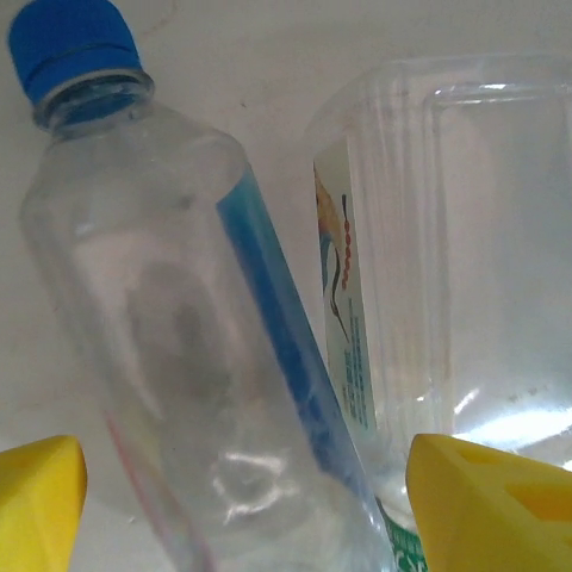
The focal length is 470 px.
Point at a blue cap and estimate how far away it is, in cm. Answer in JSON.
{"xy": [63, 41], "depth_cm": 10.8}
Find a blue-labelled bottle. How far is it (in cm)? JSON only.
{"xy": [145, 221], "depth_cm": 10.3}
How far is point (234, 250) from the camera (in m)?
0.113
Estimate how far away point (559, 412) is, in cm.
10.4
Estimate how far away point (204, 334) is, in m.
0.112
